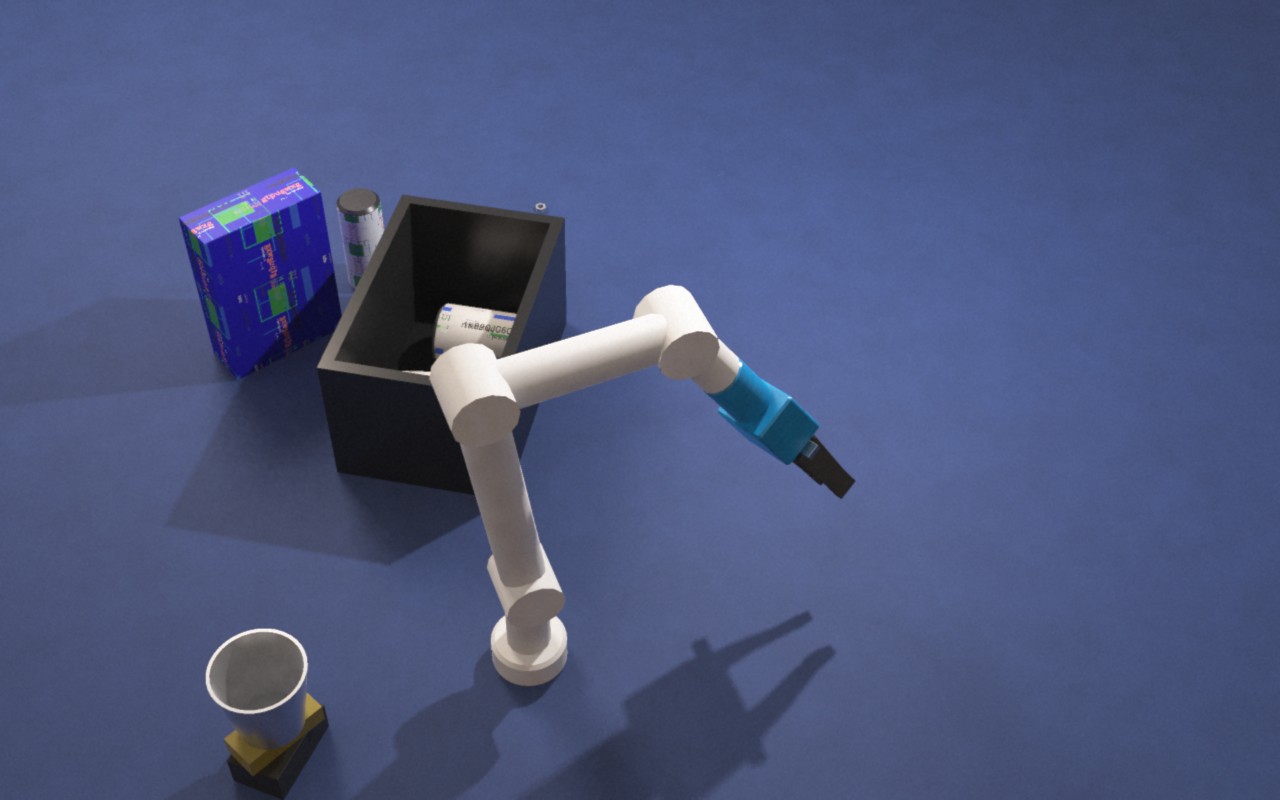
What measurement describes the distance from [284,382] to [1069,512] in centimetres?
93.6

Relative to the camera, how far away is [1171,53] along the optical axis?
2.326 meters

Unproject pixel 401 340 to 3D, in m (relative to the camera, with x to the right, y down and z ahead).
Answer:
(-0.293, -0.073, 1.815)

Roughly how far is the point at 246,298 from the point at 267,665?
0.505 metres

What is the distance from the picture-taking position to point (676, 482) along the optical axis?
169.1 cm

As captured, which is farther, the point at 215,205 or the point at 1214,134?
the point at 1214,134

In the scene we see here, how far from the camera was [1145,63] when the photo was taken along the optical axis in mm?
2305

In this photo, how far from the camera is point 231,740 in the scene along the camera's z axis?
4.529 feet

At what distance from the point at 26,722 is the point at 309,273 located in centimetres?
59.8

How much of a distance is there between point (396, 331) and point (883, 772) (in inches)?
30.59

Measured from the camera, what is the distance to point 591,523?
1.646 metres

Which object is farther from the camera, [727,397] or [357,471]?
[357,471]

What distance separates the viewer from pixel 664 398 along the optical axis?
178.2 centimetres

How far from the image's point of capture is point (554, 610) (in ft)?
4.681

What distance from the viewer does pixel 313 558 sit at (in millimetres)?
1604

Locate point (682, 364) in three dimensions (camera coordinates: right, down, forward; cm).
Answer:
(3.8, -3.2, 132.4)

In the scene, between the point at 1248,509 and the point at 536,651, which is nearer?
the point at 536,651

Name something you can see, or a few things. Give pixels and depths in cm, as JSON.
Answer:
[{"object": "can", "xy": [359, 229], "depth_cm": 182.0}, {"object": "cup", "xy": [261, 684], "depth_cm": 140.3}]
